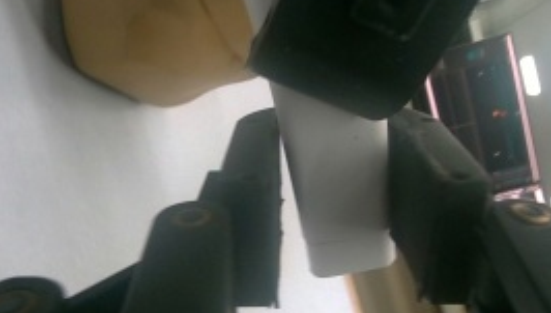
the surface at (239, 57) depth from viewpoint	16.4 centimeters.
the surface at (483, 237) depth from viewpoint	6.7 centimeters.
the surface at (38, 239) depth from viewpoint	14.0 centimeters.
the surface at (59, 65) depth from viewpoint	16.4 centimeters.
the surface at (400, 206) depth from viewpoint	8.7 centimeters.
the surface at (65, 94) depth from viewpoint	16.4 centimeters.
